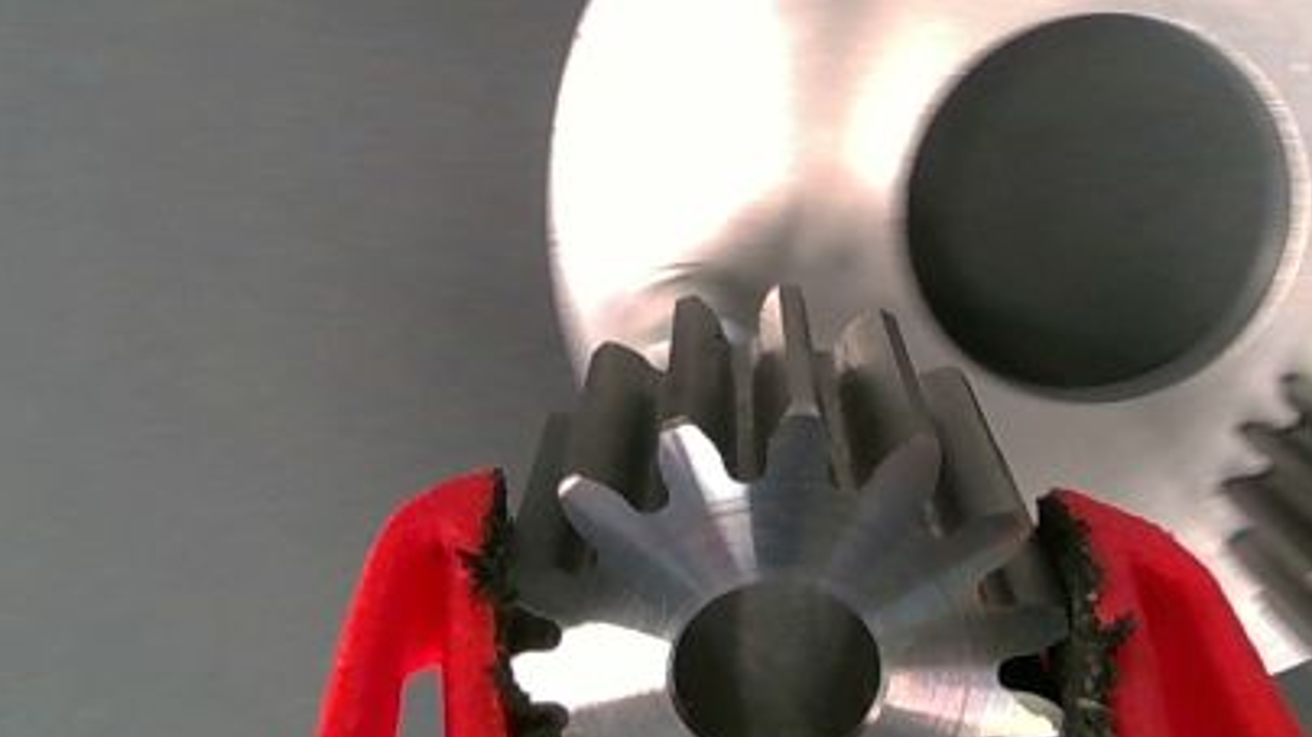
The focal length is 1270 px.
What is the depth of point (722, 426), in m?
0.092
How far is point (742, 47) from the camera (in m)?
0.155
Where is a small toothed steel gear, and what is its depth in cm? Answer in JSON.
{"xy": [800, 602], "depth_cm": 8.8}
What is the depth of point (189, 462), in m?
0.175
